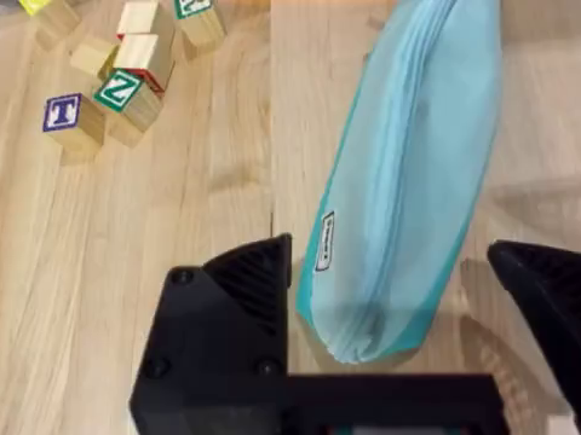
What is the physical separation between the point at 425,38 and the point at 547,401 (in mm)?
198

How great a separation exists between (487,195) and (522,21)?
0.13 metres

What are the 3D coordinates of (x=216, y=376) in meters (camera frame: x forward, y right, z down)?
(0.117, -0.020, 0.042)

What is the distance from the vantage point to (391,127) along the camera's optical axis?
8.30 inches

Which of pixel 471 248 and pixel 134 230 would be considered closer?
pixel 471 248

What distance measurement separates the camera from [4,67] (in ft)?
1.29

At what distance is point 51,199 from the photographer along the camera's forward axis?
33.7 cm

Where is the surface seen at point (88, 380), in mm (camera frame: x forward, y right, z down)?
(284, -130, 105)

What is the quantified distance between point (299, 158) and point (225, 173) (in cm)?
5.4

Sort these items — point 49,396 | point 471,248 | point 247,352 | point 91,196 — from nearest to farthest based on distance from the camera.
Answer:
point 247,352, point 471,248, point 49,396, point 91,196

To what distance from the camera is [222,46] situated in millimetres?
351

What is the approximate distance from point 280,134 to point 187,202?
0.08 metres

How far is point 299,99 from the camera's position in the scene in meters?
0.32

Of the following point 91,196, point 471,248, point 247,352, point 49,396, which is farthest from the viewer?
point 91,196

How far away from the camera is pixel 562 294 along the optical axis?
0.502 feet

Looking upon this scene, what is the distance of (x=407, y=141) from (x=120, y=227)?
211 millimetres

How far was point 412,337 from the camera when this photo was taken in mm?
234

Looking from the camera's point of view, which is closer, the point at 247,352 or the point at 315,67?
the point at 247,352

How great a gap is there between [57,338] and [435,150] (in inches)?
10.60

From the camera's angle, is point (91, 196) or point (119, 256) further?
point (91, 196)

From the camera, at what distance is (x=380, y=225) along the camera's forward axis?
7.62 inches

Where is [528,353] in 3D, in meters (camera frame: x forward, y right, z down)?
(0.239, 0.130, 0.074)

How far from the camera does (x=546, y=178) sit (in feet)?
0.88
